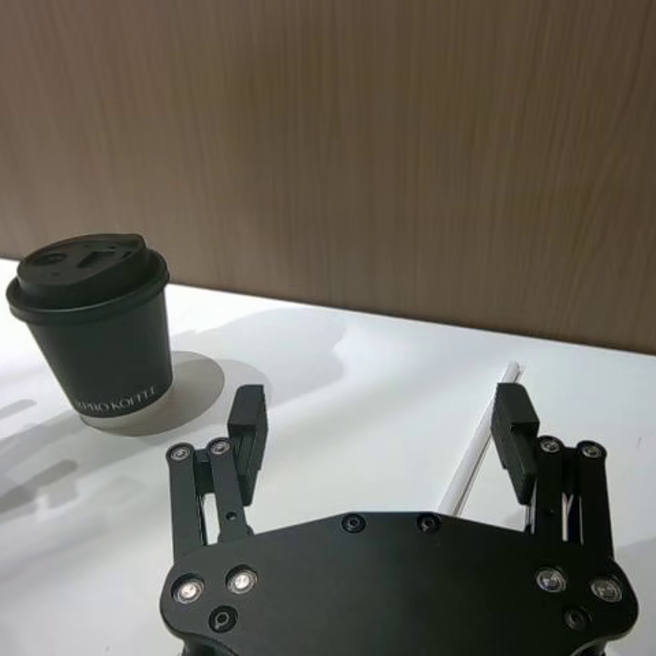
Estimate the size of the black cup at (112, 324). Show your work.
Physical size ≈ 11.6 cm
Opposite edges: (59, 242), (160, 398)
Apparent size = √((160 − 59)² + (398 − 242)²) = 186 px
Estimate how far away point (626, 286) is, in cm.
37.9
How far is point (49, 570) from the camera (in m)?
0.265
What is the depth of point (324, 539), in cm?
11.6
